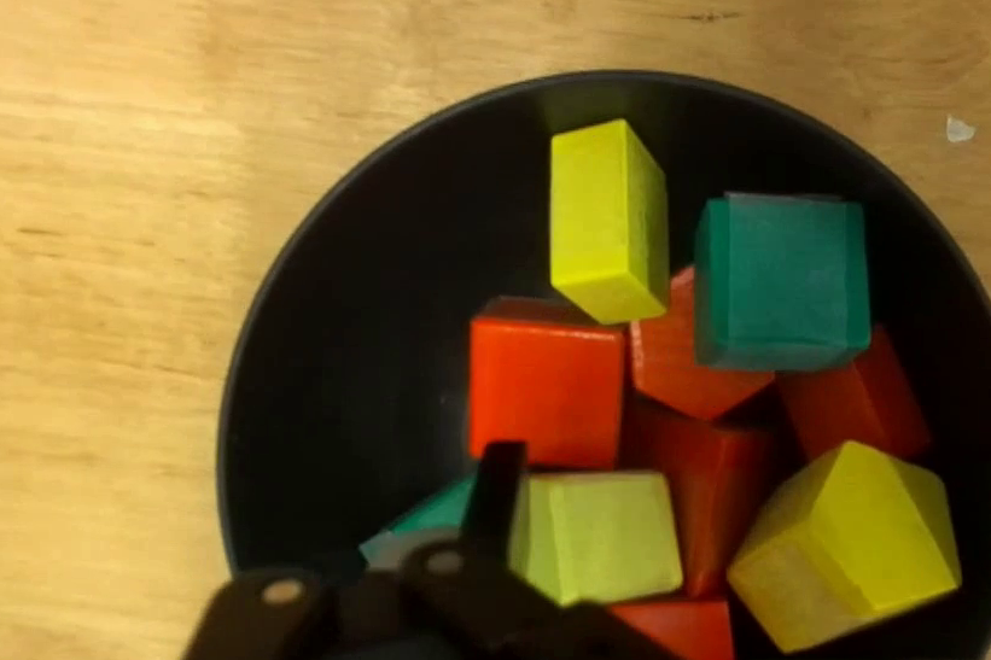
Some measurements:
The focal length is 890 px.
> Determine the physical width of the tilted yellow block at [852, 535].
5 cm
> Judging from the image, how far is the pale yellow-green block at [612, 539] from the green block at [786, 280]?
7 cm
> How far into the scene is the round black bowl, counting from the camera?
22 cm
